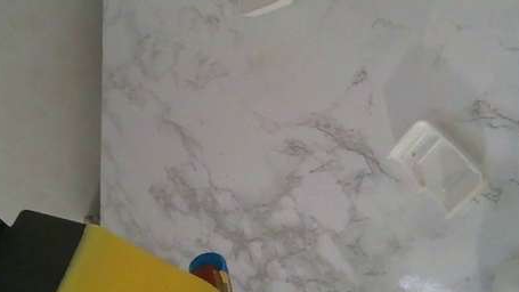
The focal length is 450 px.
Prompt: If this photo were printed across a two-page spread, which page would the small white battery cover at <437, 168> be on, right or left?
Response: right

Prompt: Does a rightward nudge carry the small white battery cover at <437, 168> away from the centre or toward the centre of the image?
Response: away from the centre

